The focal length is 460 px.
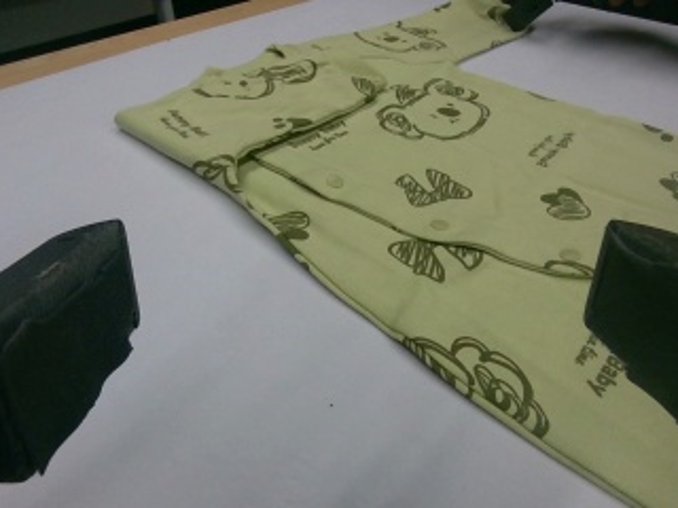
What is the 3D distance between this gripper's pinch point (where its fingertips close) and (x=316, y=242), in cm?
11.4

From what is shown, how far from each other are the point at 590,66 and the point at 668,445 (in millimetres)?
347

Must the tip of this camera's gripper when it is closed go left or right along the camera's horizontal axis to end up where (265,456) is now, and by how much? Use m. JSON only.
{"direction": "left", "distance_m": 0.027}

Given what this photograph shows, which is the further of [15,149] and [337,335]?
[15,149]

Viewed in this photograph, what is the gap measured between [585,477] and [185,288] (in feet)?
0.548

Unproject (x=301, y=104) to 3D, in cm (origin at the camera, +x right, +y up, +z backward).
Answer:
(-2.5, 9.9, -30.5)

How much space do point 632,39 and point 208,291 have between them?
0.484m

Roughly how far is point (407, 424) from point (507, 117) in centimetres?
24.3

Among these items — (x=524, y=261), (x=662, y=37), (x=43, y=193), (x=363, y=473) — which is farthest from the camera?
(x=662, y=37)

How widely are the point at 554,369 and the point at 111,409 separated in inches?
6.48

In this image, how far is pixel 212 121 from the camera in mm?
287

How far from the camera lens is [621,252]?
0.247 feet

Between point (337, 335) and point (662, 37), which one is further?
point (662, 37)

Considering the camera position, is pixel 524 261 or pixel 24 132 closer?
pixel 524 261

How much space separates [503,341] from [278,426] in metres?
0.094

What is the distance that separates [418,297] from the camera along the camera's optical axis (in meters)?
0.200

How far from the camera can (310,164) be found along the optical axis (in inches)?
10.47

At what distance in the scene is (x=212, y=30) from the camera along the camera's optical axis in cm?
43.1

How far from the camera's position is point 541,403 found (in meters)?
0.168

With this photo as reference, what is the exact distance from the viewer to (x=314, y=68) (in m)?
0.350

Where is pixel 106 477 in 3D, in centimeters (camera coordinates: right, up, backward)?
(-7.4, -7.1, -14.4)

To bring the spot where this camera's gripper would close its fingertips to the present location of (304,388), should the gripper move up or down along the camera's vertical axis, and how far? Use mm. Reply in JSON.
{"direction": "down", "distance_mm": 54}

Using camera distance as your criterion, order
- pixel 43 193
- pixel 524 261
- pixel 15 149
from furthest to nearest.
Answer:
pixel 15 149
pixel 43 193
pixel 524 261

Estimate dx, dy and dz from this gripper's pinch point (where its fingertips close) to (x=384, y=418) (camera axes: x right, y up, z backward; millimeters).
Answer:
(14, -63, -56)

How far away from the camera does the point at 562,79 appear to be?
0.376m

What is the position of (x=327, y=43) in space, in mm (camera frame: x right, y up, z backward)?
(-11, 187, -407)

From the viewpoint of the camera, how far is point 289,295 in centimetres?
20.2
